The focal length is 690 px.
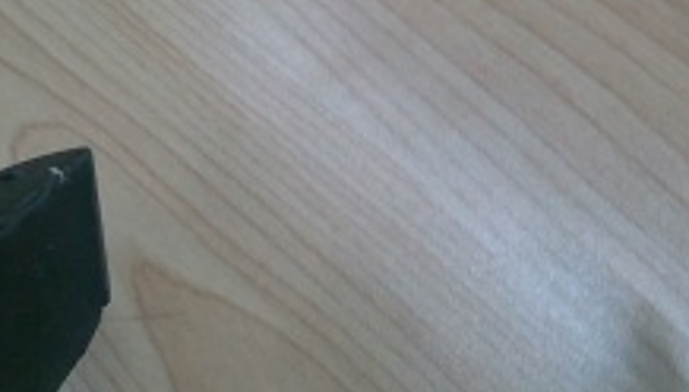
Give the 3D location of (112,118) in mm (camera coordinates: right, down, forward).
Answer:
(-49, -17, 148)

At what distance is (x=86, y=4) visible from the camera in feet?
0.528

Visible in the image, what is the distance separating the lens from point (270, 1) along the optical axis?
156 millimetres

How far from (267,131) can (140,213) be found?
0.030 metres

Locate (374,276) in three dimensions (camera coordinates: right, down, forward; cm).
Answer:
(0.6, 1.5, 13.0)

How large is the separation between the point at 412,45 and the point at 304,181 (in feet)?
0.128

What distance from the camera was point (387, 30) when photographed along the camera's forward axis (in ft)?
0.493

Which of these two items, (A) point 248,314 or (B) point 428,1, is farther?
(B) point 428,1

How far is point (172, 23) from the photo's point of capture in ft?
0.513

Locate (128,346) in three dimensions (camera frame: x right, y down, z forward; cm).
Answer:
(-3.9, 2.7, 12.9)

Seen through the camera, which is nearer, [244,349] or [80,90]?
[244,349]

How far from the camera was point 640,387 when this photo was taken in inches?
4.63

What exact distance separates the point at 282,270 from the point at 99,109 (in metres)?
0.055

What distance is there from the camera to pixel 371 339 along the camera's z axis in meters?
0.125

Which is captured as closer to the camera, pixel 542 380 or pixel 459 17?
pixel 542 380

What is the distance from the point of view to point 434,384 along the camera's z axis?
122mm

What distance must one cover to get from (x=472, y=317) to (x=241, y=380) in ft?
0.138

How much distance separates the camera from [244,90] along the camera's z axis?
14.8 cm

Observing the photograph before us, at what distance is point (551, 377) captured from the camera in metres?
0.120

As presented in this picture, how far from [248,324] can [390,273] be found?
2.7 cm

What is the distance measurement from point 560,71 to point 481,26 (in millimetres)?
20
